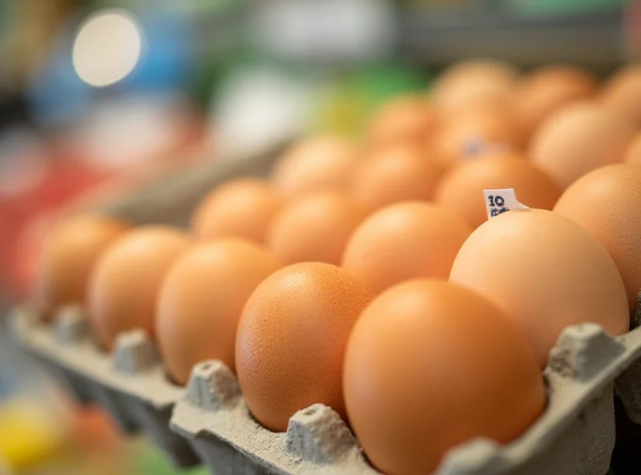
Taking depth into account, the price tag at pixel column 501, row 201 and the egg at pixel column 542, row 275 are 32 mm apart.
The camera depth at the egg at pixel column 542, row 275 is 269 mm.
Along the camera's viewing axis, the price tag at pixel column 501, row 201 is 294 mm out.
